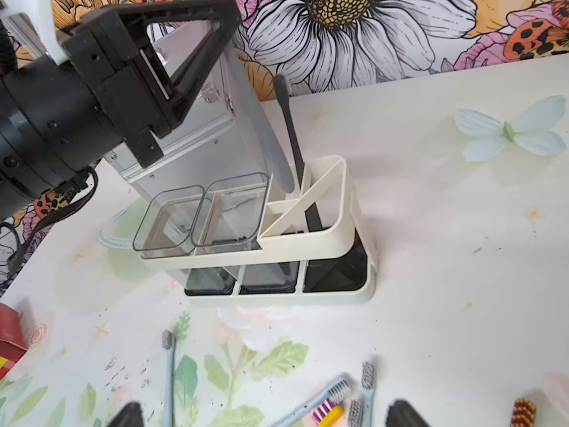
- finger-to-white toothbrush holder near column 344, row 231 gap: 202mm.
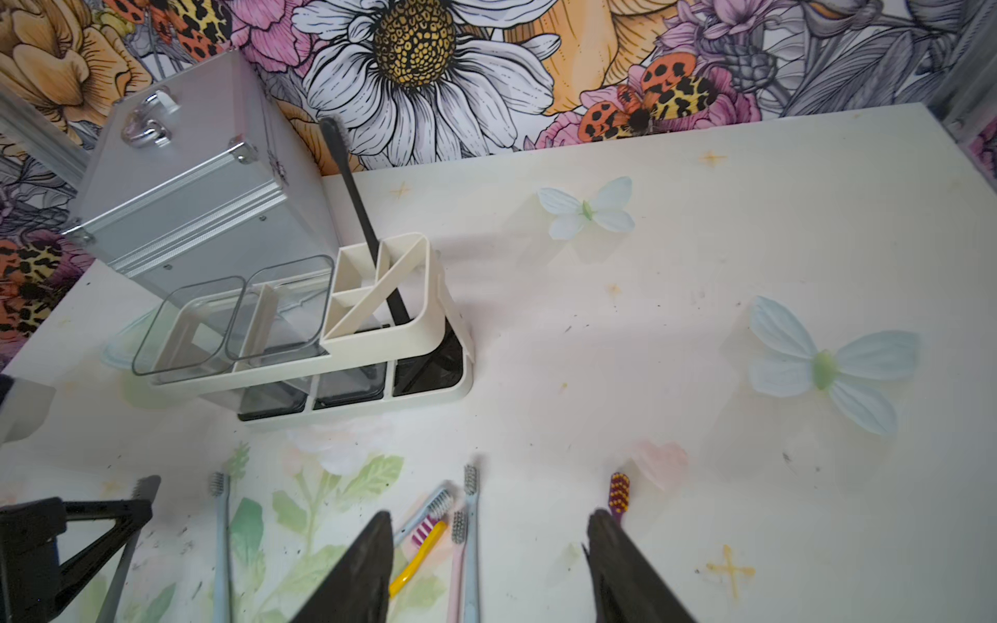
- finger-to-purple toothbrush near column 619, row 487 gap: 179mm.
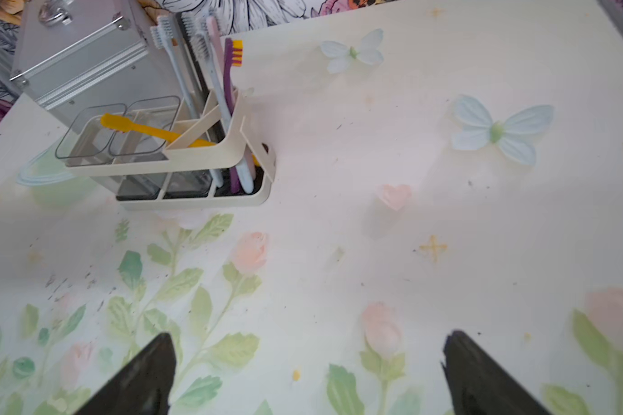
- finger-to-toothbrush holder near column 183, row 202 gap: 351mm.
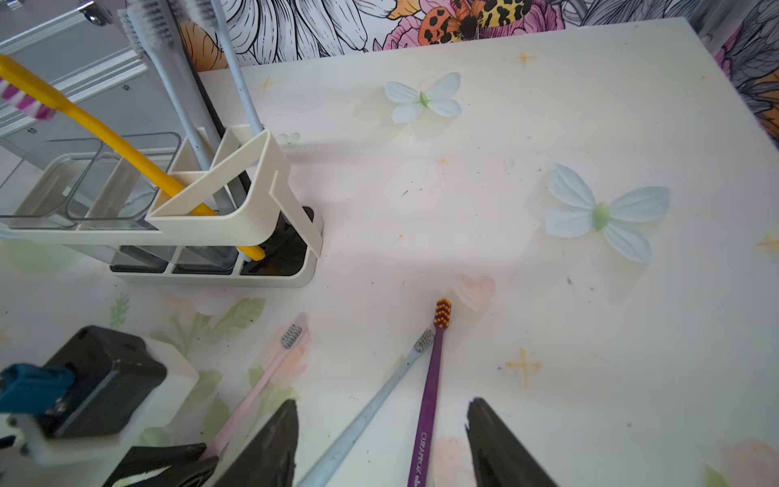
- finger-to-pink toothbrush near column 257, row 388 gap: 190mm.
